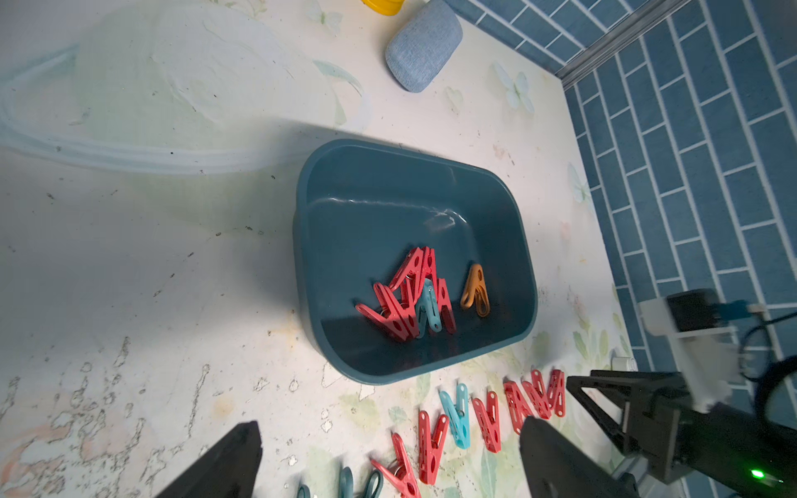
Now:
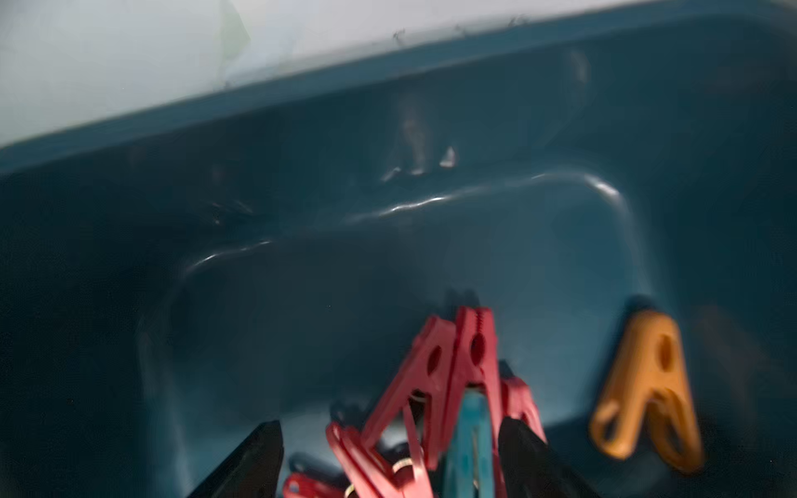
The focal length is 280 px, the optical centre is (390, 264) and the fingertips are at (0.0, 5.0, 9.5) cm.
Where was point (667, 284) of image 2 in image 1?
[479, 255]
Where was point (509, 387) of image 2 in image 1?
[438, 278]
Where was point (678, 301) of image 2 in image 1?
[482, 260]
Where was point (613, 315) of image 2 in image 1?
[465, 265]
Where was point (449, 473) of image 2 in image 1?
[420, 306]
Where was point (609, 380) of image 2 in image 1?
[465, 286]
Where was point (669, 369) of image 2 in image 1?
[481, 280]
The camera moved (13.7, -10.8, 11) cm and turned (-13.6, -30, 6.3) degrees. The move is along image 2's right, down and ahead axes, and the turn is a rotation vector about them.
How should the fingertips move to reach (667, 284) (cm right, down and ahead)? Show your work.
Same point in image 1: (479, 255)
Lens distortion: small
Without the rotation = (479, 255) rotated by (13.6, 30, -6.3) degrees = (702, 140)
Disparity in y = 140 - 284 = -144 px
Pixels from centre = 140 - 264 = -124 px
Depth = (focal length * move down - pixels from centre * move ahead) / disparity = (280 * (-10.8) - (-124) * 11) / (-144) = (-3024 - (-1364)) / (-144) = -1660 / (-144) = 11.5 cm
Right of the camera ≈ 11.5 cm
Down from the camera ≈ 0.7 cm
Offset = (right, down, depth) - fingertips = (11.5, 0.7, 11.5) - (0.0, 5.0, 9.5) = (11.5, -4.3, 2.0) cm
Would closing now pinch that exact spot? no
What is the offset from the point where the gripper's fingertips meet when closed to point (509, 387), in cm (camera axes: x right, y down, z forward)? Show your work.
Same point in image 1: (438, 278)
Lens distortion: small
Without the rotation = (438, 278) rotated by (13.6, 30, -6.3) degrees = (624, 186)
Disparity in y = 186 - 387 = -201 px
Pixels from centre = 186 - 264 = -78 px
Depth = (focal length * move down - pixels from centre * move ahead) / disparity = (280 * (-10.8) - (-78) * 11) / (-201) = (-3024 - (-858)) / (-201) = -2166 / (-201) = 10.8 cm
Right of the camera ≈ 4.6 cm
Down from the camera ≈ 4.4 cm
Offset = (right, down, depth) - fingertips = (4.6, 4.4, 10.8) - (0.0, 5.0, 9.5) = (4.6, -0.6, 1.3) cm
Would closing now pinch that exact spot? maybe
